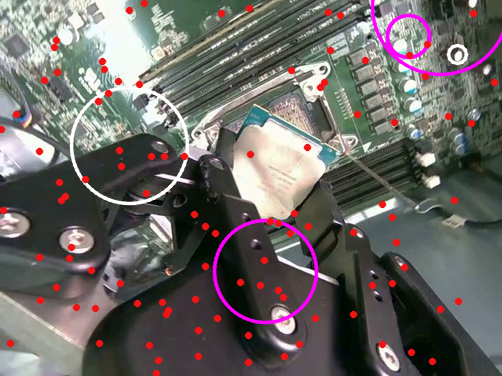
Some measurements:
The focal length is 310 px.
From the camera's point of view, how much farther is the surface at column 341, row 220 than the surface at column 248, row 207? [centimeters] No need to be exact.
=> About 4 cm further away.
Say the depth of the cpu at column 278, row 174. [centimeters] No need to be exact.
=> That's 14 cm.
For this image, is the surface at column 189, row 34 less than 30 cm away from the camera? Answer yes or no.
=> Yes
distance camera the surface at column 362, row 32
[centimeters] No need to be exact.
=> About 19 cm.
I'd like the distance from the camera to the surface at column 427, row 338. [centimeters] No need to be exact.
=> Around 9 cm.
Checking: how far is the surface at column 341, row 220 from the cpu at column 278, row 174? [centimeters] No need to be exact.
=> Straight line: 4 cm.
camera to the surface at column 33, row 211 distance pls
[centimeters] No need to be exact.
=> It's about 6 cm away.
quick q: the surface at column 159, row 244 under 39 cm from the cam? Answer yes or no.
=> Yes
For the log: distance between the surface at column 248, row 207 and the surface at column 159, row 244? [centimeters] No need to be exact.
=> About 21 cm apart.
